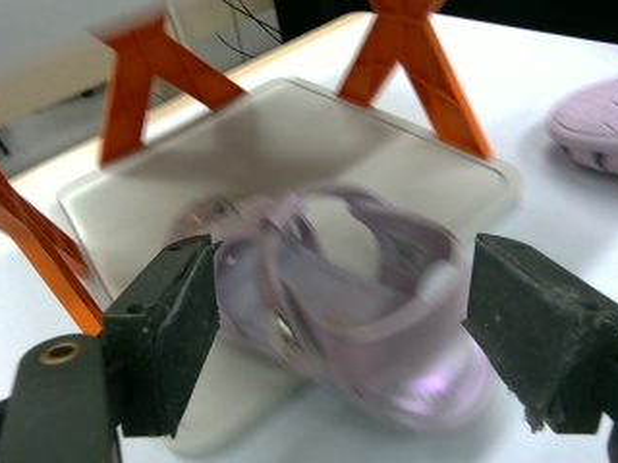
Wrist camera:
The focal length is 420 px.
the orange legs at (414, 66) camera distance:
10.6 inches
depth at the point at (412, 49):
10.3 inches
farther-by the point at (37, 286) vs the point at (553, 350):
7.9 inches
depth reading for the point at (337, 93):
14.1 inches
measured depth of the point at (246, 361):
7.7 inches
